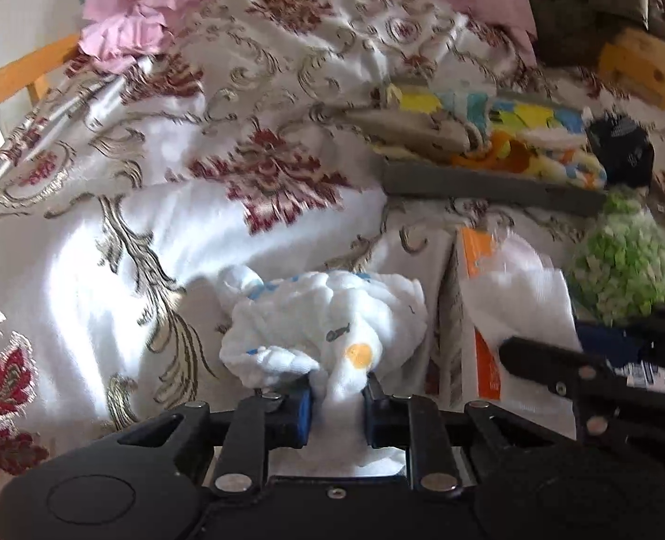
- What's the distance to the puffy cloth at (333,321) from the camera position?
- Looks like 140 mm.
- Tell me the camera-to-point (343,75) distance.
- I'd say 449 mm.
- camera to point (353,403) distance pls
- 112 mm or so.
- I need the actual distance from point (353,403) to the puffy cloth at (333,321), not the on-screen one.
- The distance is about 37 mm.
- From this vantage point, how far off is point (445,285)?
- It's 209 mm away.
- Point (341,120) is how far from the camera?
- Depth: 410 mm.
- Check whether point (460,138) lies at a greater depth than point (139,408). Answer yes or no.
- Yes.
